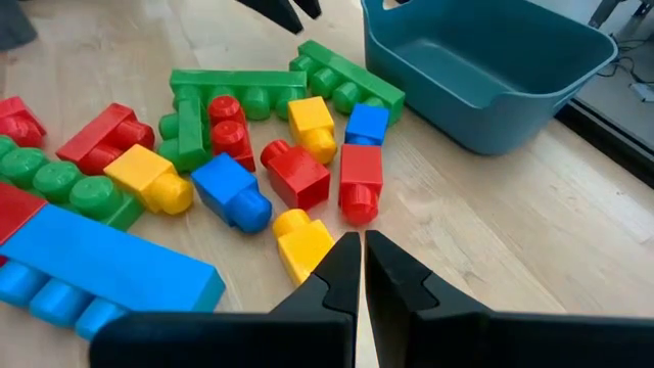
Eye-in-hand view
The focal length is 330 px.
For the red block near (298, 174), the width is 1.5 inches.
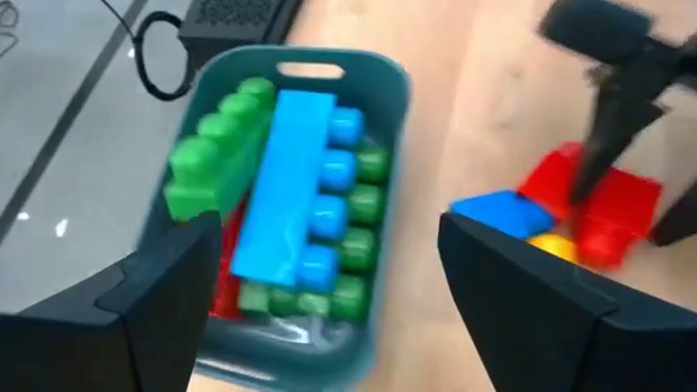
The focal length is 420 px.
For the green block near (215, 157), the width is 1.6 inches.
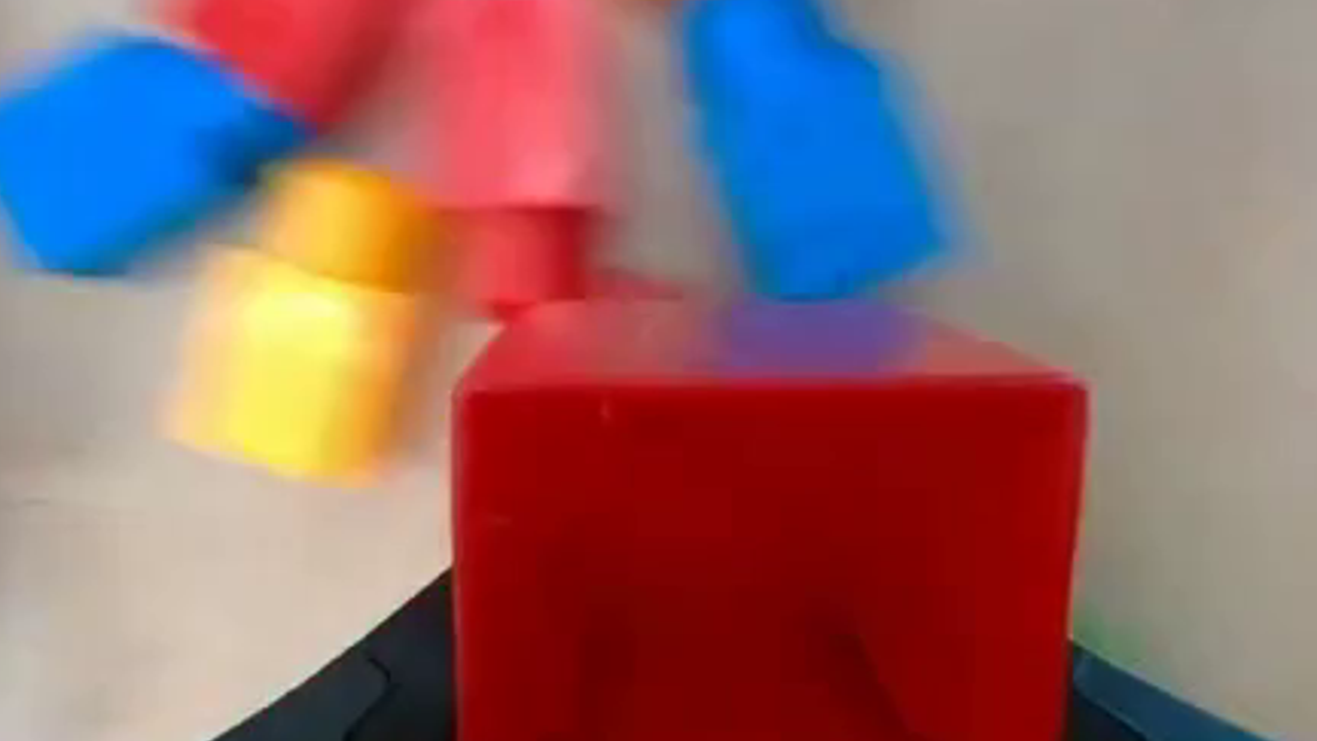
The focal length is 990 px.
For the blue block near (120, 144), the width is 2.0 inches.
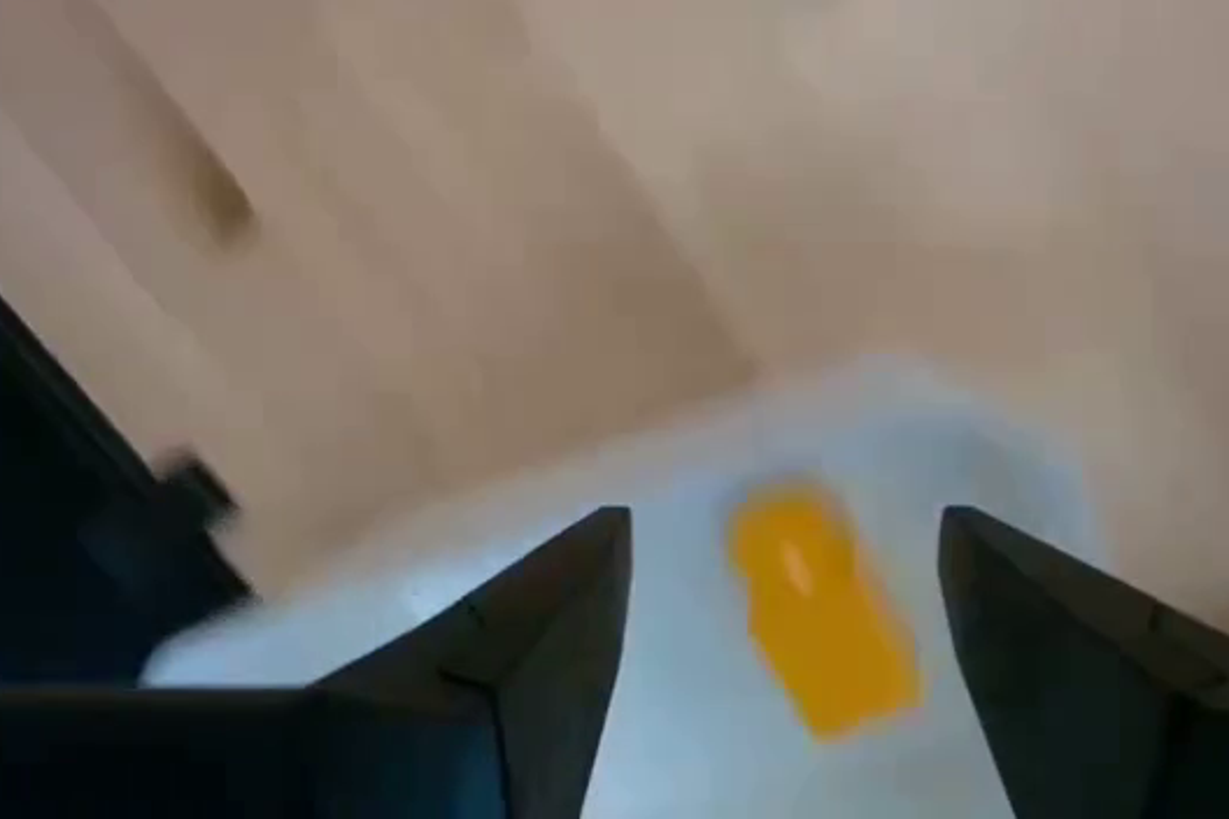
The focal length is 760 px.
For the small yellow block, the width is 1.5 inches.
